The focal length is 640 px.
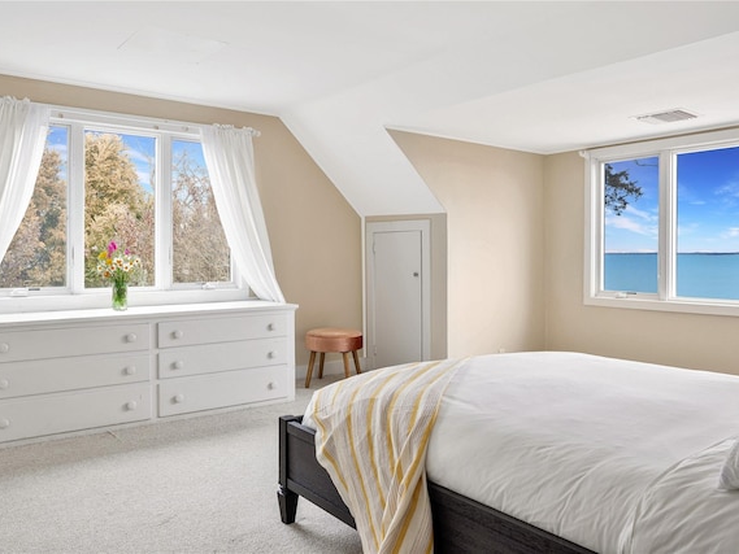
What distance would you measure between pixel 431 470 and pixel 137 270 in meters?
3.27

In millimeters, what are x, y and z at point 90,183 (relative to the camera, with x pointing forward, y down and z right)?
(4490, -654, -1954)

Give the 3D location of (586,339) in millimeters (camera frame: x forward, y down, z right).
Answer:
(5682, 550, 1912)

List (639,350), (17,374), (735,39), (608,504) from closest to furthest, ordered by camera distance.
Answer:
1. (608,504)
2. (735,39)
3. (17,374)
4. (639,350)

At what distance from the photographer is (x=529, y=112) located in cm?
433

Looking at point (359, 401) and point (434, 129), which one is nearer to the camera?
point (359, 401)

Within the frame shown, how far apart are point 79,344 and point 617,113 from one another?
3761 mm

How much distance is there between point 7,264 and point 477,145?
3622mm

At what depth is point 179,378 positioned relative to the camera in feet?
13.9

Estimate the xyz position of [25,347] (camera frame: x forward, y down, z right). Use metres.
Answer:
(3.68, 0.40, -1.98)

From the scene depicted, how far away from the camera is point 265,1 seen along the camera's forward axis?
117 inches

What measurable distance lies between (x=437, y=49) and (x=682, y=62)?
1271 millimetres

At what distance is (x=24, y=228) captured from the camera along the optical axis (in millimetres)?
4227

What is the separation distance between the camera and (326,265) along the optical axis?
5.60 metres

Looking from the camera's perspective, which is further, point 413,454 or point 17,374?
point 17,374

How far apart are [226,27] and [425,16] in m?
1.02

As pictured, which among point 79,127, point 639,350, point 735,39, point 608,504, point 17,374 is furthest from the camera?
point 639,350

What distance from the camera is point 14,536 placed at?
2.56m

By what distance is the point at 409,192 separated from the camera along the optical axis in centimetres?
514

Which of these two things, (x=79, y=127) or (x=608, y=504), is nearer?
(x=608, y=504)

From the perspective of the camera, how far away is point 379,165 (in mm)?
5043

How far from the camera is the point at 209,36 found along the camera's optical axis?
11.2 ft

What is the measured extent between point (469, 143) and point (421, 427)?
3646 millimetres
